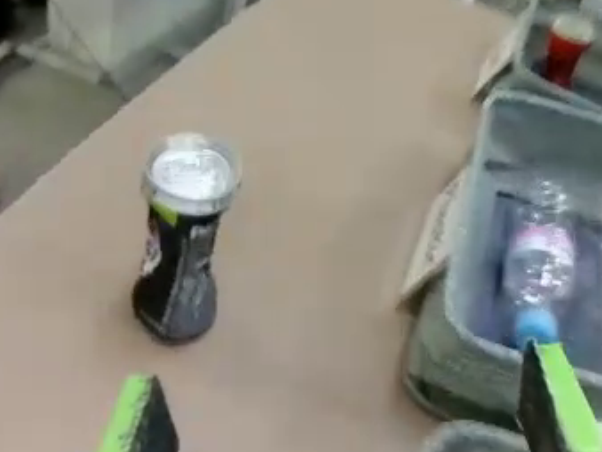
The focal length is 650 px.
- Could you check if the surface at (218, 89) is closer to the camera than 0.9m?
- yes
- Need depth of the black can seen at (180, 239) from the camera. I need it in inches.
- It's about 13.7in away.
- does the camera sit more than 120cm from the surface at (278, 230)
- no
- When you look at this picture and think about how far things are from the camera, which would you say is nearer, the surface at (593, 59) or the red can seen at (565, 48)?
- Should be the red can seen at (565, 48).
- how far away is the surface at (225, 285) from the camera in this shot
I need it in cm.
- It's roughly 45.5cm from the lens.
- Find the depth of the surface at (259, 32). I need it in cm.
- About 71.6cm from the camera.
